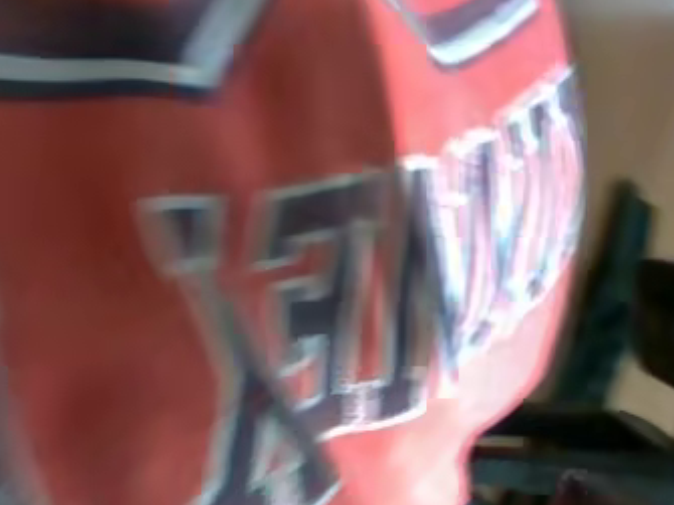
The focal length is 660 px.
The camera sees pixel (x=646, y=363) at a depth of 245 mm.
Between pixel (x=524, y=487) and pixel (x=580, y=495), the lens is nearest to pixel (x=580, y=495).
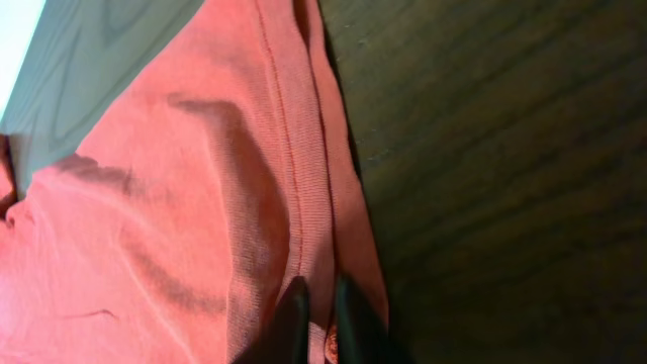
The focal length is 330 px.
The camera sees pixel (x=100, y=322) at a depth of 219 mm.
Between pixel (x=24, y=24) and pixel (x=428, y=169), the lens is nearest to pixel (x=428, y=169).
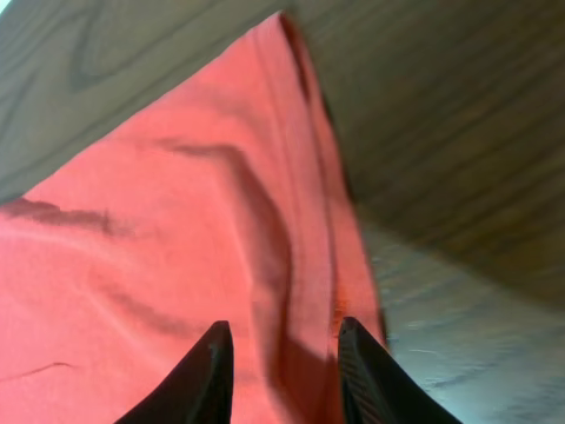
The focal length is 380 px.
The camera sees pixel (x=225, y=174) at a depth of 176 mm.
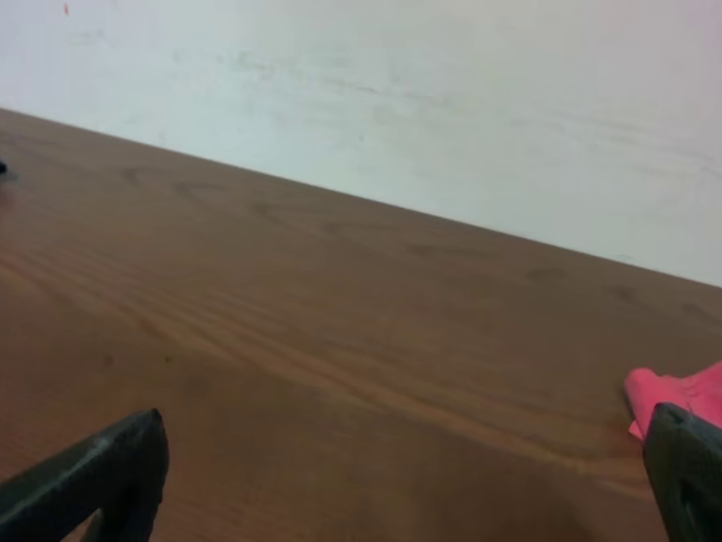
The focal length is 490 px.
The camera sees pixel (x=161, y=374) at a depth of 343 mm.
